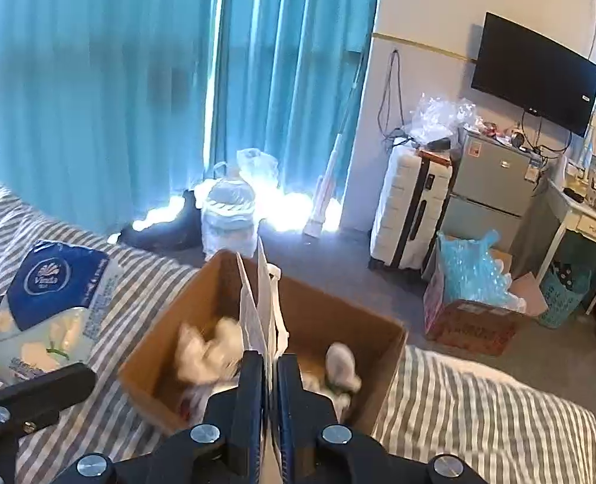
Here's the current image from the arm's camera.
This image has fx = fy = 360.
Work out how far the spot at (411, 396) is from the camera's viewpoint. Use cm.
41.4 cm

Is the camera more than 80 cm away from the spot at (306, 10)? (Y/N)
Y

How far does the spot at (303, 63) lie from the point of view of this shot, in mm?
1861 mm

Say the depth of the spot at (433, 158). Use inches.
58.7 in

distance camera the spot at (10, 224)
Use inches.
22.4 in

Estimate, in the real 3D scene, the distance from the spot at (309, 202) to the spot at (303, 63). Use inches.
32.5 in

